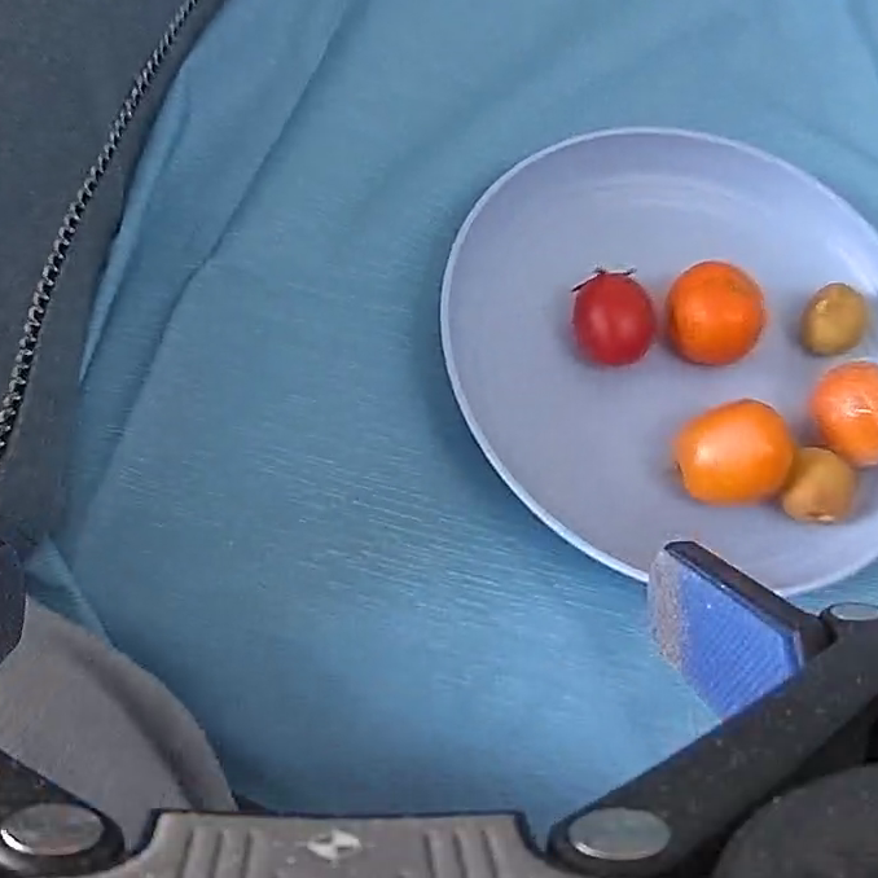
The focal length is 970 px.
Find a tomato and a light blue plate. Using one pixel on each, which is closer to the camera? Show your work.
Tomato: pixel (610, 307), depth ~ 32.9 cm
Light blue plate: pixel (653, 202), depth ~ 37.3 cm
Compare the depths: 32.9 < 37.3
Answer: tomato
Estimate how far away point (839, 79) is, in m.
0.43
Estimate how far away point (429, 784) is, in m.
0.27
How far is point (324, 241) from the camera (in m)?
0.37
